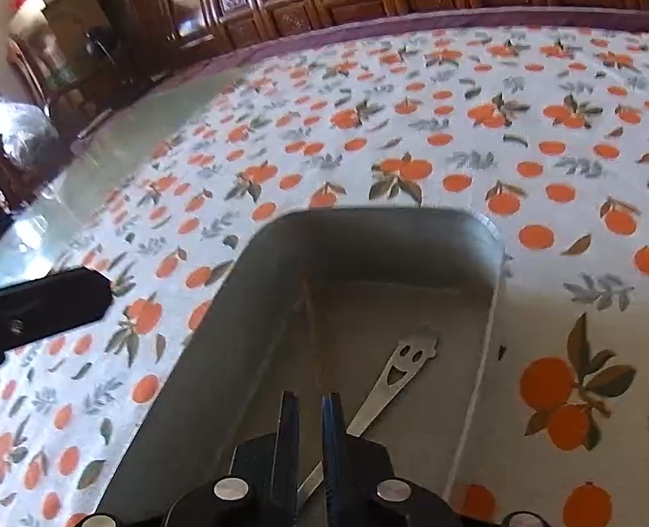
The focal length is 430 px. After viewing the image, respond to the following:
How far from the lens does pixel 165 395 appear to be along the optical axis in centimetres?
16.1

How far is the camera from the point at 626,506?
0.367ft

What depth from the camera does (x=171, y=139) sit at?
0.560 meters

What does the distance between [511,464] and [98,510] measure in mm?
165

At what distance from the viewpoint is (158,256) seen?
343 mm

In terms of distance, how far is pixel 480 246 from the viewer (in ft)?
0.582

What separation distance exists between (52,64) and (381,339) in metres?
2.029

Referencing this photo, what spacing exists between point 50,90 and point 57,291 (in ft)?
6.371

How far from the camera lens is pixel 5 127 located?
56.66 inches

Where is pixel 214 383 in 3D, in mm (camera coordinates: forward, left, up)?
(187, 51, -55)

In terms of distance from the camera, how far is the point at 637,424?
132mm

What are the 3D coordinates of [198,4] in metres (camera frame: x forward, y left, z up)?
(1.414, 0.481, 1.046)

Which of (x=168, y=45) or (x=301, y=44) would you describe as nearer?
(x=301, y=44)

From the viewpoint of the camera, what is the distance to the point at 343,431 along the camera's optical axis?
0.328ft

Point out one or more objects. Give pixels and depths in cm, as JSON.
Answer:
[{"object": "steel spoon", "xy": [395, 371], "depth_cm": 19.2}]

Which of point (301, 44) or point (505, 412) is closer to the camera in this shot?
point (505, 412)

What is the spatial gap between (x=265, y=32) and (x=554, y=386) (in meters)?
1.517

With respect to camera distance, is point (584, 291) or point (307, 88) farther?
point (307, 88)
